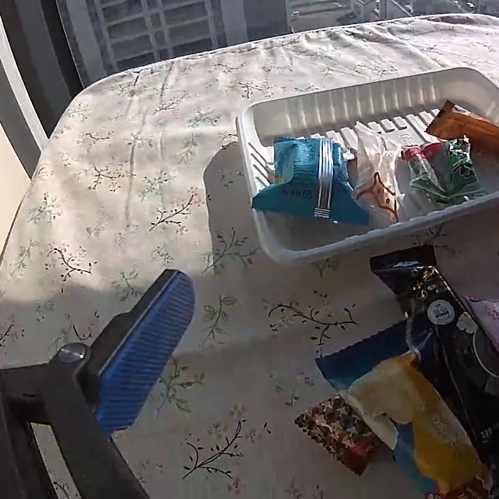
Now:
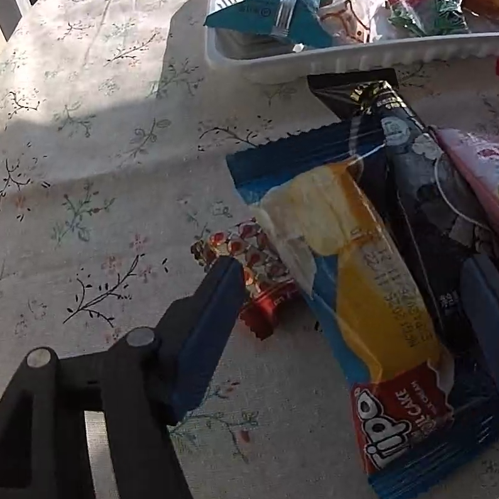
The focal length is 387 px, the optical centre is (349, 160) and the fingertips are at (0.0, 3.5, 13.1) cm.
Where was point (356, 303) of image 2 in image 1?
[427, 449]
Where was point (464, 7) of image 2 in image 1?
[472, 153]
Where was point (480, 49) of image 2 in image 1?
[491, 205]
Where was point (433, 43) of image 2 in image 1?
[454, 216]
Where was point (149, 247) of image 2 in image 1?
[249, 414]
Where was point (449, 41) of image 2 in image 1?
[466, 209]
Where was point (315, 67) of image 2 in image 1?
[362, 249]
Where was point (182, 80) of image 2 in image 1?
[235, 253]
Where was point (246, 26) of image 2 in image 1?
[291, 211]
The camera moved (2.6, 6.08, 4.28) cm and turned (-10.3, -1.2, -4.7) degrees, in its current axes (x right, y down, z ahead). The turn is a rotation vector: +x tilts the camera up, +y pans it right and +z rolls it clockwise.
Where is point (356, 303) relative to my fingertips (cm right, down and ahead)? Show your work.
In image 1: (427, 449)
Lens distortion: too large to triangulate
Depth ≈ 9.4 cm
Right of the camera ≈ 0.2 cm
Down from the camera ≈ 3.7 cm
Offset = (right, down, depth) - fingertips = (0.2, 3.7, 9.4) - (0.0, 3.5, 13.1) = (0.2, 0.2, -3.7) cm
If I closed now, would that point be between the fingertips? maybe
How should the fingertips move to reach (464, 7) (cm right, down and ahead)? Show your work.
In image 1: (472, 153)
Lens distortion: too large to triangulate
Depth ≈ 27.6 cm
Right of the camera ≈ 8.9 cm
Down from the camera ≈ -12.0 cm
Offset = (right, down, depth) - fingertips = (8.9, -12.0, 27.6) - (0.0, 3.5, 13.1) = (8.9, -15.5, 14.5) cm
If I closed now, would that point be between the fingertips? no
